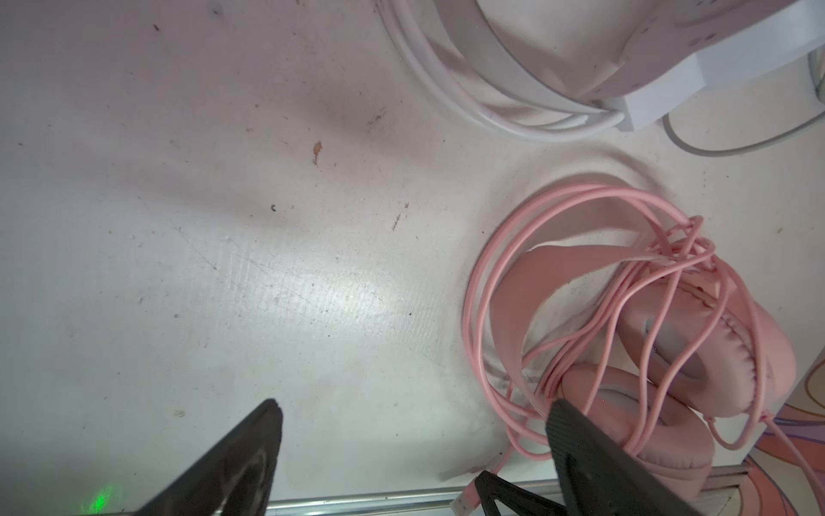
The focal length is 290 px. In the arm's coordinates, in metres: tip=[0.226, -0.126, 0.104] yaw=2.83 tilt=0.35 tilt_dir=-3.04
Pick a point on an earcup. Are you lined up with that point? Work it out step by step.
Earcup: at (677, 452)
Where the gripper would land: (362, 289)
Offset right in the image ~ 0.188 m
Offset up in the image ~ -0.100 m
Image right, in the arm's axes = (cos(yaw), sin(yaw)) = (cos(2.83), sin(2.83)) = (-0.952, 0.307)
Image up, in the arm's axes = (-sin(yaw), cos(yaw)) = (-0.307, -0.952)
Move = offset right * image right + offset up * image up = 0.188 * (-0.952, 0.307) + (-0.100) * (-0.307, -0.952) = (-0.148, 0.153) m
Goal = tip + move = (0.226, -0.126) + (-0.148, 0.153) = (0.078, 0.027) m
Length of the move = sqrt((-0.148)**2 + 0.153**2) = 0.213 m
Lined up (within 0.02 m)? 0.213 >= 0.02, so no
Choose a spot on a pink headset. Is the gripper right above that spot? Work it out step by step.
Pink headset: at (709, 348)
Where the gripper would land: (362, 289)
Offset right in the image ~ 0.208 m
Offset up in the image ~ -0.036 m
Image right, in the arm's axes = (cos(yaw), sin(yaw)) = (cos(2.83), sin(2.83)) = (-0.952, 0.307)
Image up, in the arm's axes = (-sin(yaw), cos(yaw)) = (-0.307, -0.952)
Move = offset right * image right + offset up * image up = 0.208 * (-0.952, 0.307) + (-0.036) * (-0.307, -0.952) = (-0.187, 0.098) m
Goal = tip + move = (0.226, -0.126) + (-0.187, 0.098) = (0.039, -0.028) m
Length of the move = sqrt((-0.187)**2 + 0.098**2) = 0.211 m
Lined up (within 0.02 m)? 0.211 >= 0.02, so no
